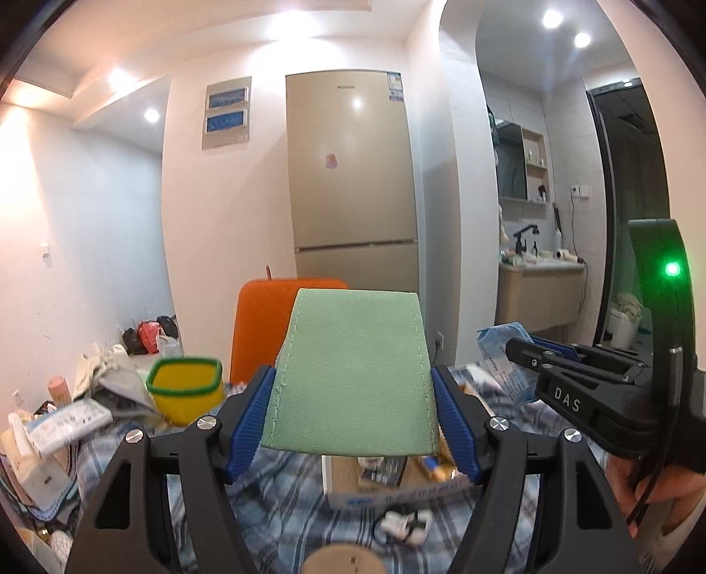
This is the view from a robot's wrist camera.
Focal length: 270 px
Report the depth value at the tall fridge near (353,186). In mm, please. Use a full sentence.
The tall fridge near (353,186) has a depth from the camera of 1038 millimetres.
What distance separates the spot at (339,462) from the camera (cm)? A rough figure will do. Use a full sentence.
Measured from the camera, the spot at (339,462) is 33 centimetres away.
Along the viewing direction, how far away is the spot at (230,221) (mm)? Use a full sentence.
Seen from the camera, the spot at (230,221) lies at a depth of 1487 millimetres.
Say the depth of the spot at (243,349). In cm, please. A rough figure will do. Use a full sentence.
From where the picture was taken, the spot at (243,349) is about 74 centimetres away.
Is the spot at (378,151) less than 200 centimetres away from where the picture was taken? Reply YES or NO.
YES
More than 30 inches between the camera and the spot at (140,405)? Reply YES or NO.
NO
